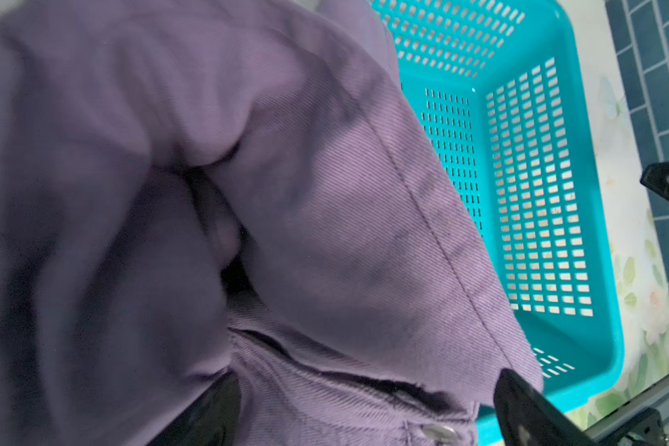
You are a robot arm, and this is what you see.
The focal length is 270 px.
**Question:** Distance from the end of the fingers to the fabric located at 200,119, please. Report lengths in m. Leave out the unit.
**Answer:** 0.117

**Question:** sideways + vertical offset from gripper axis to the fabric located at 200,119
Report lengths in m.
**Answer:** 0.069 to the left; 0.071 up

